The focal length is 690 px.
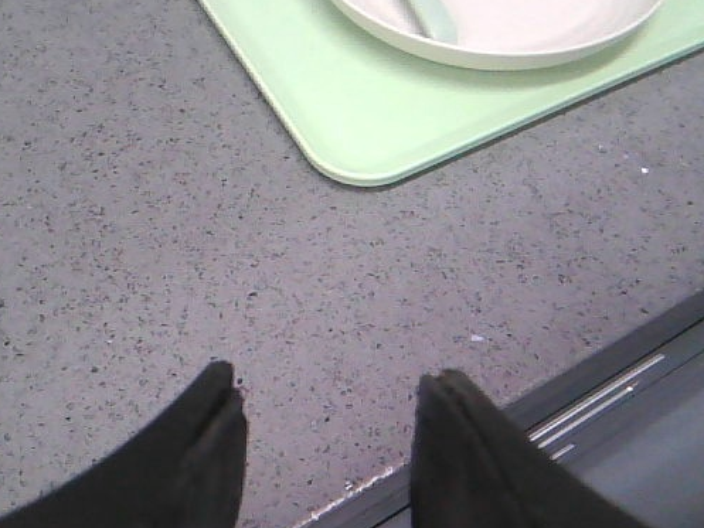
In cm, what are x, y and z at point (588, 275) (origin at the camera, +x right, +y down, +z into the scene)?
(11.0, 0.5, 32.6)

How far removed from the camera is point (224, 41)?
1.307 ft

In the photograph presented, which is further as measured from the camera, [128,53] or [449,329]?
[128,53]

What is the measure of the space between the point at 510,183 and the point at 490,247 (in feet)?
0.137

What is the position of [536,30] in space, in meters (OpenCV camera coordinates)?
(0.108, -0.137, 0.408)

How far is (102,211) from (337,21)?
17.8cm

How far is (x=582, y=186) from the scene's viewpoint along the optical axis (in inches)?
13.93

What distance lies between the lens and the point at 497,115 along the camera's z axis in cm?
37.2

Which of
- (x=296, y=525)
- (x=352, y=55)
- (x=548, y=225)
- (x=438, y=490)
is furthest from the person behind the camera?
(x=352, y=55)

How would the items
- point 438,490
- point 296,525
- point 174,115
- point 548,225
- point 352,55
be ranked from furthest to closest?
point 352,55
point 174,115
point 548,225
point 296,525
point 438,490

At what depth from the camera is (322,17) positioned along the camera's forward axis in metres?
0.409

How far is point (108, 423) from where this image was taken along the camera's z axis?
0.278 metres

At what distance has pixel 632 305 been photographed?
1.043 feet

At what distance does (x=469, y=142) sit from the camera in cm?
35.7

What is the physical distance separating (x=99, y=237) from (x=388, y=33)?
18.4 centimetres

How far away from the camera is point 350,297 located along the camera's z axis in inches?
12.35

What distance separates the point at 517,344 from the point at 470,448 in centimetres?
21.8

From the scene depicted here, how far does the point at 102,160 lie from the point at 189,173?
45 millimetres

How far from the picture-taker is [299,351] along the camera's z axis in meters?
0.299

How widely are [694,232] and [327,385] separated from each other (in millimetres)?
195

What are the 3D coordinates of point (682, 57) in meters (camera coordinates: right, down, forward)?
(0.191, -0.120, 0.407)

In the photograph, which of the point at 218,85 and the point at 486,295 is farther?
the point at 218,85

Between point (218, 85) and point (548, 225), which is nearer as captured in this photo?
point (548, 225)
